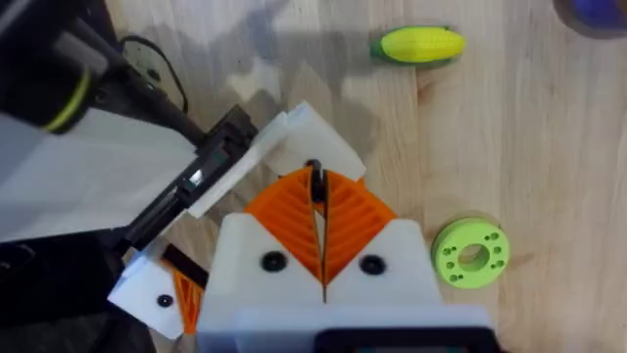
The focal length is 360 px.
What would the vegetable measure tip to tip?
9.1 cm.

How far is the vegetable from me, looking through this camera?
33.5 cm.

